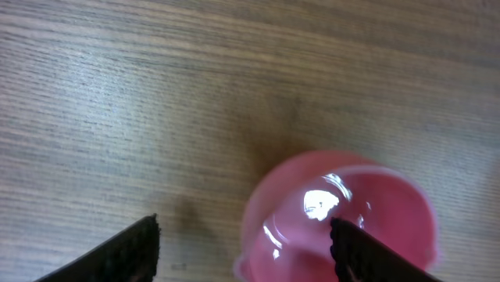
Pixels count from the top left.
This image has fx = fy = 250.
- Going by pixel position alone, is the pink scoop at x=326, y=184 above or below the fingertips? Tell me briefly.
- In the shot, the pink scoop at x=326, y=184 is above the fingertips.
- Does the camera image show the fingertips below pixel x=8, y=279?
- Nope.
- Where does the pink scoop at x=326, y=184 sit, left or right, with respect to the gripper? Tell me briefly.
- I'd say right.
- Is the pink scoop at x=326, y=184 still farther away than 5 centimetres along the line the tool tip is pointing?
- nope
